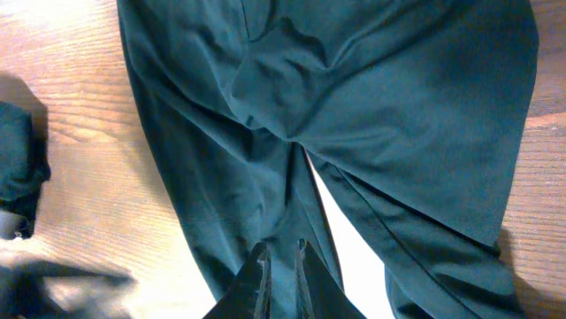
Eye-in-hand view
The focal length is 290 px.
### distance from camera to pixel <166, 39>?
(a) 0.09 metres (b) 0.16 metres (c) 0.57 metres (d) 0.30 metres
d

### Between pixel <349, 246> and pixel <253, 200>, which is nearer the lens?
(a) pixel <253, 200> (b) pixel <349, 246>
b

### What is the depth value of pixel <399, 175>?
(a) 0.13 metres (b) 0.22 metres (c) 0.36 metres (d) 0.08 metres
b

